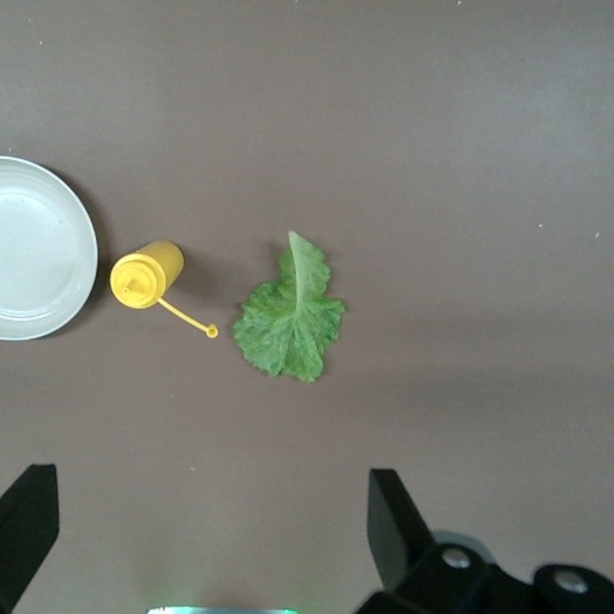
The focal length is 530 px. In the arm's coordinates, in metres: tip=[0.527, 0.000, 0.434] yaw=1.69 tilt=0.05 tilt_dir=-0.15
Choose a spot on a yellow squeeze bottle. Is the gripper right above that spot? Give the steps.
Yellow squeeze bottle: pixel (144, 274)
Going straight down, the gripper lands at: (244, 276)
Gap right in the image ≈ -0.080 m
Gap up in the image ≈ 0.025 m
Image right, in the arm's axes = (cos(yaw), sin(yaw)) = (cos(1.69), sin(1.69)) = (-0.119, 0.993)
Image up, in the arm's axes = (-sin(yaw), cos(yaw)) = (-0.993, -0.119)
Move = gap right * image right + gap up * image up = -0.080 * (-0.119, 0.993) + 0.025 * (-0.993, -0.119) = (-0.015, -0.082) m
Goal = tip + move = (0.527, 0.000) + (-0.015, -0.082) = (0.512, -0.082) m
Length of the move = sqrt((-0.015)^2 + (-0.082)^2) = 0.083 m
Lined up (within 0.02 m)? 0.083 >= 0.02, so no
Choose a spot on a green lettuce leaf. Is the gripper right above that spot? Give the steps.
Green lettuce leaf: pixel (287, 326)
Going straight down, the gripper lands at: (244, 276)
Gap right in the image ≈ 0.047 m
Gap up in the image ≈ -0.054 m
Image right, in the arm's axes = (cos(yaw), sin(yaw)) = (cos(1.69), sin(1.69)) = (-0.119, 0.993)
Image up, in the arm's axes = (-sin(yaw), cos(yaw)) = (-0.993, -0.119)
Move = gap right * image right + gap up * image up = 0.047 * (-0.119, 0.993) + (-0.054) * (-0.993, -0.119) = (0.048, 0.053) m
Goal = tip + move = (0.527, 0.000) + (0.048, 0.053) = (0.575, 0.053) m
Length of the move = sqrt(0.048^2 + 0.053^2) = 0.072 m
Lined up (within 0.02 m)? 0.072 >= 0.02, so no
